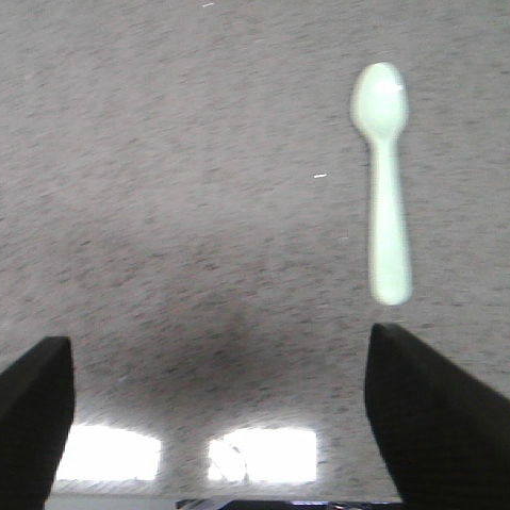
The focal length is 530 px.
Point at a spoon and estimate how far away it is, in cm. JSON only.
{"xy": [380, 99], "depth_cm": 34.7}
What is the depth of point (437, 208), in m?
0.341
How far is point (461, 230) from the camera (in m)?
0.338
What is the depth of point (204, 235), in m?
0.328
